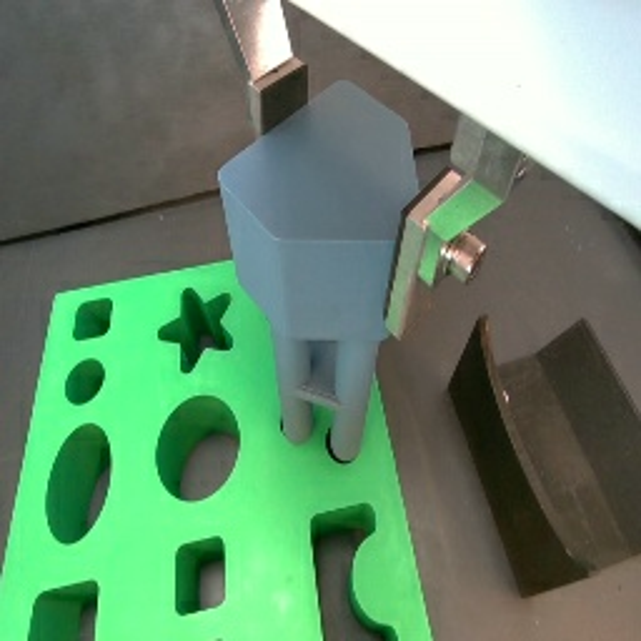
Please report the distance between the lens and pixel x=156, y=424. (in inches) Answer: I'd estimate 10.0 inches.
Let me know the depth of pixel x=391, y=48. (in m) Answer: Maybe 0.081 metres.
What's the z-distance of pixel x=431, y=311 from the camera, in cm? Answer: Its depth is about 34.7 centimetres.
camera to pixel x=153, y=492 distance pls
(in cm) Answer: Its depth is about 23.6 centimetres.
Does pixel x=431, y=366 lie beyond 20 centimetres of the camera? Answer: yes
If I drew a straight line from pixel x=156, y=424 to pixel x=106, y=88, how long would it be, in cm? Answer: approx 26.7 centimetres
